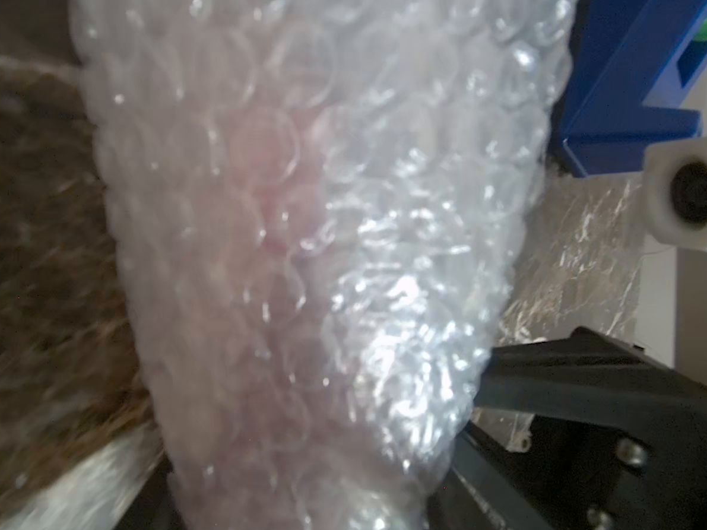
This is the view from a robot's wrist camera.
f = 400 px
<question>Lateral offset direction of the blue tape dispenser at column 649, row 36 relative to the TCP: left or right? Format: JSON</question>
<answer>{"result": "right"}</answer>
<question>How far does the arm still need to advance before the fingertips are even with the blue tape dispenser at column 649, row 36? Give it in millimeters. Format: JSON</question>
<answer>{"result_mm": 175}</answer>
